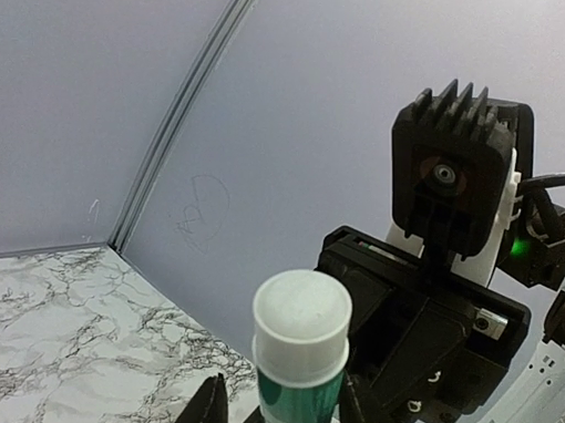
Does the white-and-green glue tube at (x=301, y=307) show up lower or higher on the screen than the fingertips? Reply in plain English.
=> The white-and-green glue tube at (x=301, y=307) is higher in the frame.
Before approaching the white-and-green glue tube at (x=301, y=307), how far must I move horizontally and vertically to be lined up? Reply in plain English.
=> It needs 0.1 inches to the right and 1.6 inches up.
